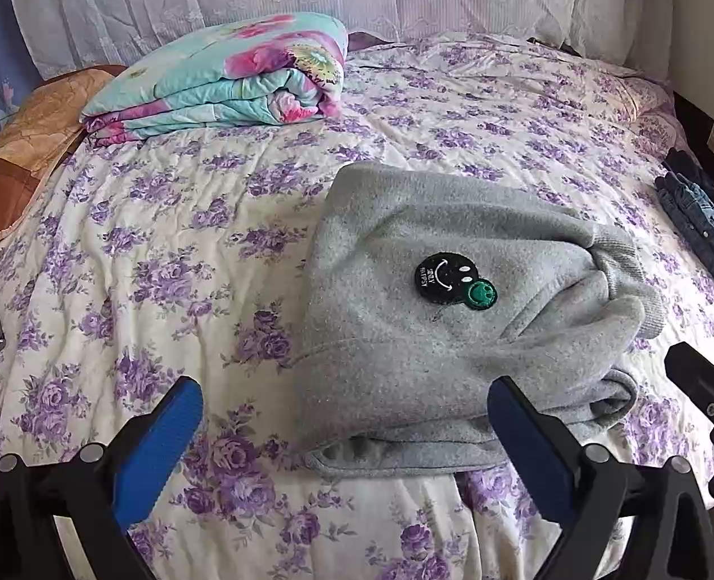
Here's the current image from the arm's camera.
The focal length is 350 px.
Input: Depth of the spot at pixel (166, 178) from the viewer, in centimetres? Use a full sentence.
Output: The range from the camera to the spot at pixel (166, 178) is 36.2 cm.
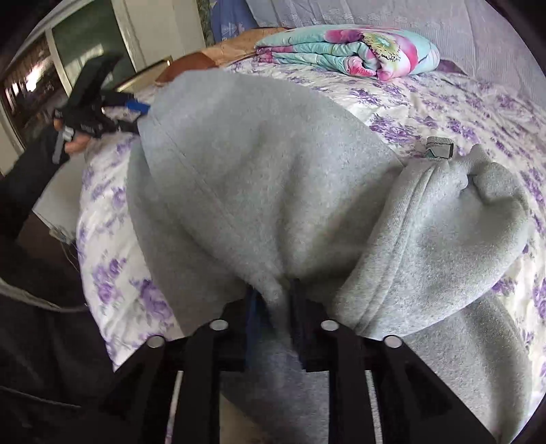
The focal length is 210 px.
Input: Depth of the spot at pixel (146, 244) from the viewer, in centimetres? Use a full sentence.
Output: The range from the camera to the spot at pixel (146, 244) is 14.1 cm.
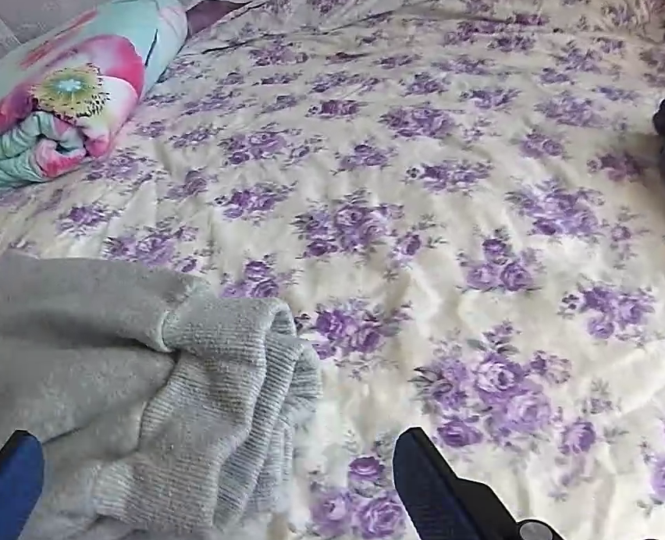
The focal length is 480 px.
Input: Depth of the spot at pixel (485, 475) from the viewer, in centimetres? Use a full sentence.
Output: The range from the camera to the spot at pixel (485, 475) is 19.3 cm.
